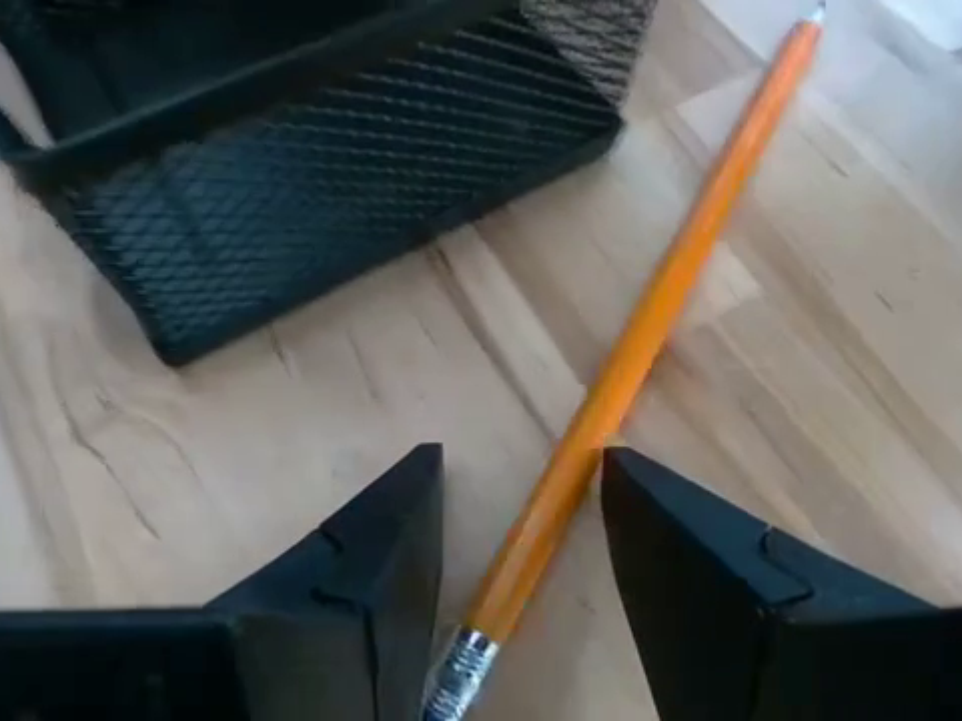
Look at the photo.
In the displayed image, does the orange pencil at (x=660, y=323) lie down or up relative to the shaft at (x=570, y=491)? up
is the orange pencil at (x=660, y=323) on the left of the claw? no
